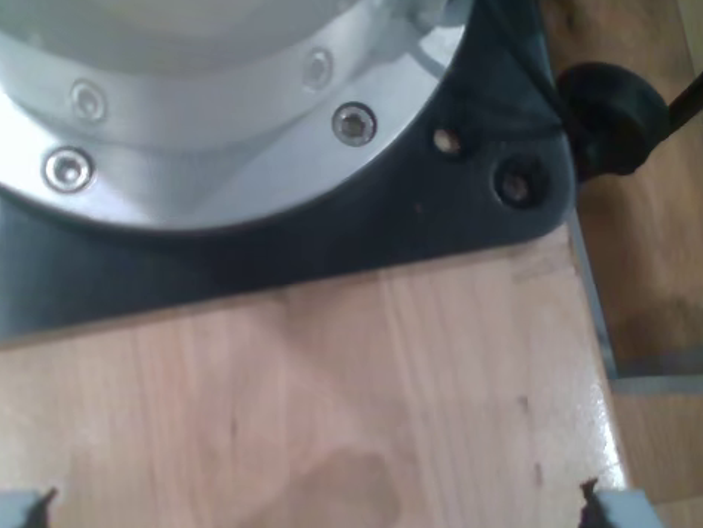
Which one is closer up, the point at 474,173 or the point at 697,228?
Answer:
The point at 474,173.
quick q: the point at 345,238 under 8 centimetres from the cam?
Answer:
No.
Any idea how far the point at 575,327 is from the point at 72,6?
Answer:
Around 13.5 centimetres.
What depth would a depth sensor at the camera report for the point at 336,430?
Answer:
Around 18.4 centimetres.
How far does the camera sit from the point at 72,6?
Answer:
Around 8.6 centimetres.
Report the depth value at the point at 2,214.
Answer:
Around 16.2 centimetres.
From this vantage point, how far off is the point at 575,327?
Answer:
Around 19.3 centimetres.
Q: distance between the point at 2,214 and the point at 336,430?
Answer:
Around 7.6 centimetres.
